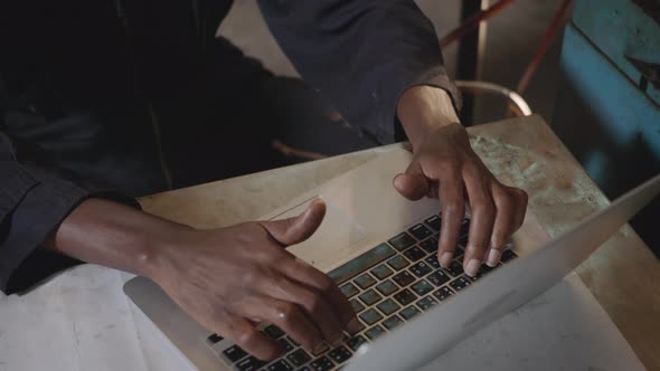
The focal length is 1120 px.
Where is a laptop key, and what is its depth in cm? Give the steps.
Position in the image: (361, 263)
Endpoints: (331, 278), (392, 248)
Apparent span = √((392 − 331)² + (278 − 248)²) = 68 px
Actual span ≈ 7.5 cm
Depth = focal length × actual span / apparent span = 1120 × 7.5 / 68 = 123.5 cm
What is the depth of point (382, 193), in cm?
133.5
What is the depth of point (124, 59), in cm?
163.1
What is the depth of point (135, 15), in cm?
164.8
